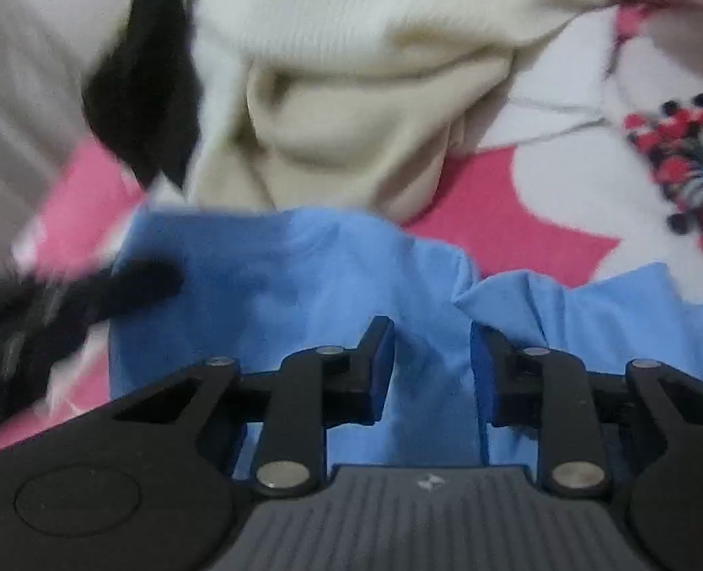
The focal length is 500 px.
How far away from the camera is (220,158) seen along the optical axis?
289 mm

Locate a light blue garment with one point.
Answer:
(301, 280)

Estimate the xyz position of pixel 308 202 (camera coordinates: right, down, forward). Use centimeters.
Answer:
(-2.3, -4.4, 26.7)

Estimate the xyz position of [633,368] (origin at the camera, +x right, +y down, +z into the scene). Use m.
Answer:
(0.051, 0.017, 0.082)

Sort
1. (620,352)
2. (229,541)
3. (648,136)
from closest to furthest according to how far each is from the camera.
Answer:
1. (229,541)
2. (620,352)
3. (648,136)

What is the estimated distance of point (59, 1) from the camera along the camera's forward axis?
1243 millimetres

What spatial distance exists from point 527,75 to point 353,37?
98 millimetres

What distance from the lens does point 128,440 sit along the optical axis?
6.7 centimetres

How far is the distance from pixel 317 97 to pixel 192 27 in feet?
0.431

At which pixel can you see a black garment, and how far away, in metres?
(152,78), 0.330 metres

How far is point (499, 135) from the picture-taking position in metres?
0.244

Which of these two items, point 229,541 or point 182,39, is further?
point 182,39

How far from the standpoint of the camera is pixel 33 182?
1.284m

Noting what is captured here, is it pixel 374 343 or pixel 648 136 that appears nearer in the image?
pixel 374 343

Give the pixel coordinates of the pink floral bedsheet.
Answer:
(563, 171)

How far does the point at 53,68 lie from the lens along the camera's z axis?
129.7cm

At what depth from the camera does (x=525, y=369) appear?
95mm

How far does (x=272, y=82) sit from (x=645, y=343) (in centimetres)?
23.9

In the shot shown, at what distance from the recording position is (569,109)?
22.0cm

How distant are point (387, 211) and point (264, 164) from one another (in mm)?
82
